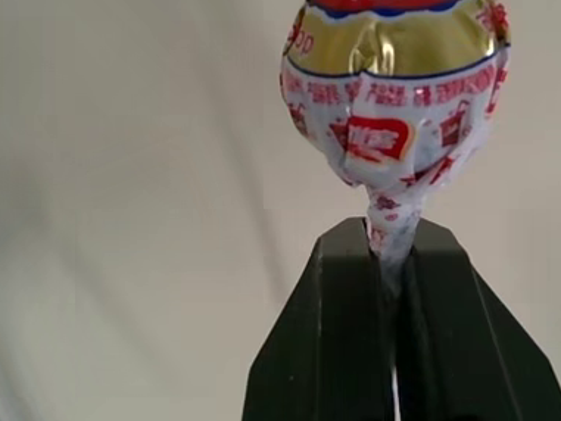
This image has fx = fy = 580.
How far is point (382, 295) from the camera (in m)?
0.074
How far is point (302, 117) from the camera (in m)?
0.077
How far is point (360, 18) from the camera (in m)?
0.074
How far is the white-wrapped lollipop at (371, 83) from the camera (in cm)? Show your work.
Real size: about 2.9 cm
Endpoints: (291, 29), (472, 152)
Size in the image = sqrt((472 - 291)^2 + (152 - 29)^2) = 219 px
Depth = focal length * real size / size in the image = 580 * 2.9 / 219 = 7.7 cm
